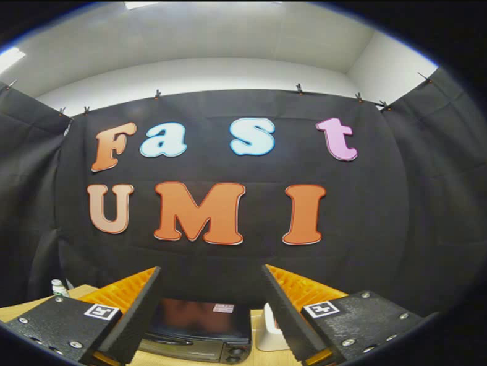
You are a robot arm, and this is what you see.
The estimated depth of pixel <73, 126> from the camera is 96 cm.
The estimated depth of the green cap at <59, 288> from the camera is 37 cm.
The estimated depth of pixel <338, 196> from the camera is 84 cm.
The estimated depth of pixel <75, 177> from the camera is 89 cm.
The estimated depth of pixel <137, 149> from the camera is 90 cm.
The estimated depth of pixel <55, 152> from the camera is 89 cm.
